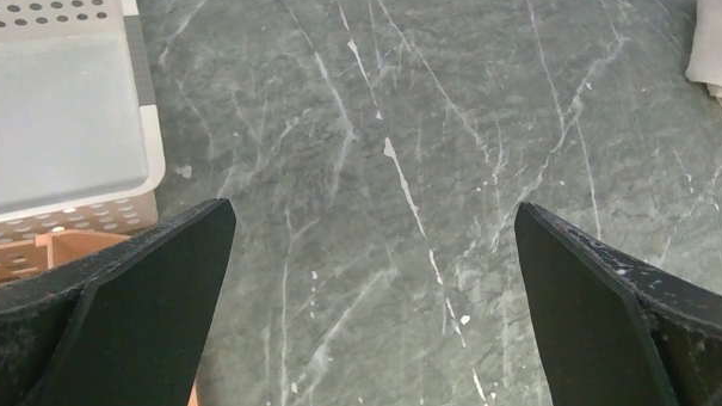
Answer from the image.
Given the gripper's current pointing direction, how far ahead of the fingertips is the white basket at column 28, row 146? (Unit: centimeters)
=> 16.8
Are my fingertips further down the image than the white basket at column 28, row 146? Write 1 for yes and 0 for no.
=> 1
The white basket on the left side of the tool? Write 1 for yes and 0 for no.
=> 1
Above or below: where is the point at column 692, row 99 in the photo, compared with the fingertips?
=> above
